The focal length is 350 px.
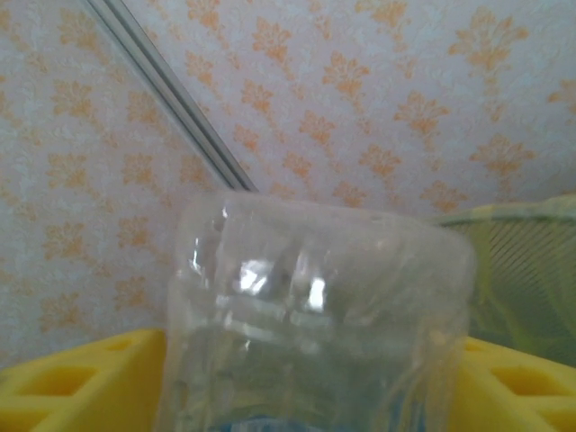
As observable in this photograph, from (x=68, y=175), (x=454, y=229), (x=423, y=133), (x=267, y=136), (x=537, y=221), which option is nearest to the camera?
(x=537, y=221)

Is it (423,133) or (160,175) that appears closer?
(423,133)

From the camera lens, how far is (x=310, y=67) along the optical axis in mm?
404

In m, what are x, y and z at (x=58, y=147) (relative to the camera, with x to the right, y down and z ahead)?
(-0.302, -0.085, 0.452)

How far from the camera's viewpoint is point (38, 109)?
17.04 inches

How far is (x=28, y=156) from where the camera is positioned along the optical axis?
0.428m

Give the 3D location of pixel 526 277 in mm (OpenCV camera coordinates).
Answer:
(122, 34, 182)

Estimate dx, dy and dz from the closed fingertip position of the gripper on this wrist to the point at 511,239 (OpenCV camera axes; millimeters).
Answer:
(109, -22, 80)

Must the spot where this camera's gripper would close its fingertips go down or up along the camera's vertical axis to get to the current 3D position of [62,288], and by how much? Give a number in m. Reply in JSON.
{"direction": "down", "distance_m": 0.065}

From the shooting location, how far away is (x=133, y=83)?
0.517m

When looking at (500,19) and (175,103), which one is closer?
(500,19)

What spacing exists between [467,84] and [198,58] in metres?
0.348

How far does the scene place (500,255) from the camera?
0.593 feet

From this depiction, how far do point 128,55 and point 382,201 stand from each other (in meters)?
0.423

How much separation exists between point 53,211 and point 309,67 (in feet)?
1.217

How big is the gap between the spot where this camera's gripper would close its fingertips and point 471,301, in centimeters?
15.6

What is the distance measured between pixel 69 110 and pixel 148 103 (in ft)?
0.361

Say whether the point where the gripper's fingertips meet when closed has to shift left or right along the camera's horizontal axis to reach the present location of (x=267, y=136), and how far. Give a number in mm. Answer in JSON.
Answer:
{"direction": "left", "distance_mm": 37}

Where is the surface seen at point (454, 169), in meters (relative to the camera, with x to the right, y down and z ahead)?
(0.190, -0.051, 0.408)

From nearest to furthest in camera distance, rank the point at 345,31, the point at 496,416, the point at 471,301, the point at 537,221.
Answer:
the point at 496,416
the point at 537,221
the point at 471,301
the point at 345,31

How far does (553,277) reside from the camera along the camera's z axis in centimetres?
17.4

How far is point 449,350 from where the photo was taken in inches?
3.08

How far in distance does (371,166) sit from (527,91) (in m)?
0.201

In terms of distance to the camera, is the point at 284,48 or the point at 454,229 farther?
the point at 284,48

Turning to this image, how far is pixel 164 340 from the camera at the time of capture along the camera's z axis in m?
0.091

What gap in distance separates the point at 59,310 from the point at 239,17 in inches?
17.26

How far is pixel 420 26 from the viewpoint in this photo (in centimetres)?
31.2
